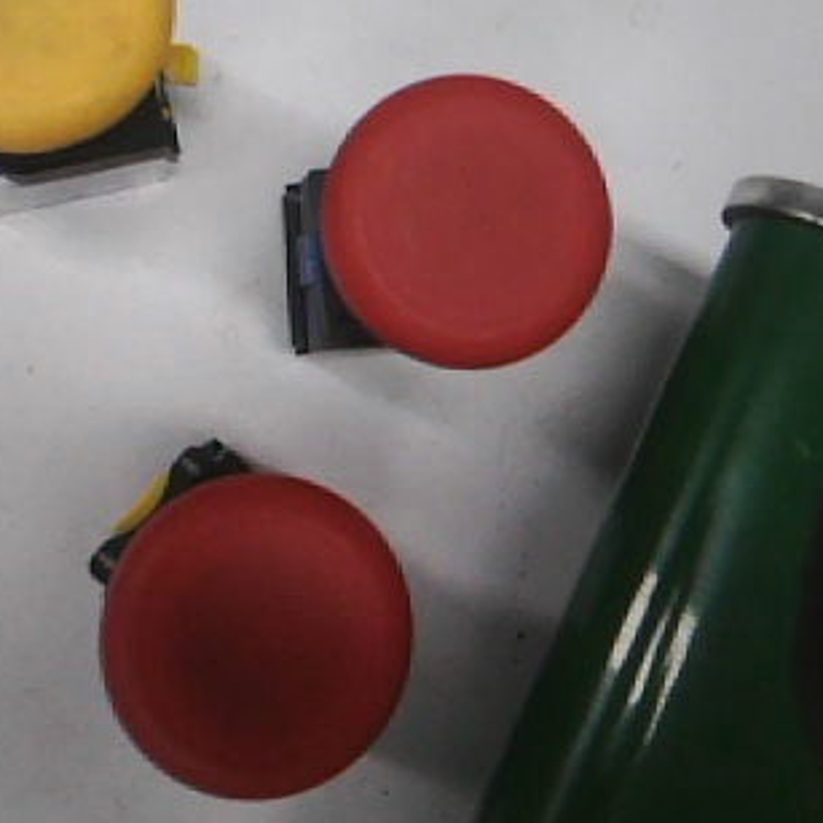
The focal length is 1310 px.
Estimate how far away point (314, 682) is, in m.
0.164
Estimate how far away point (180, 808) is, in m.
0.232
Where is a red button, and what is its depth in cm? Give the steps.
Pixel: (467, 218)
Endpoints: (363, 118), (570, 325)
Span in the image = sqrt((570 - 363)**2 + (325 - 118)**2) = 293 px
Actual span ~ 3.8 cm
Distance from the camera = focal length * actual span / span in the image = 1310 * 3.8 / 293 = 17.0 cm
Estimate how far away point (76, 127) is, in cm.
16.7
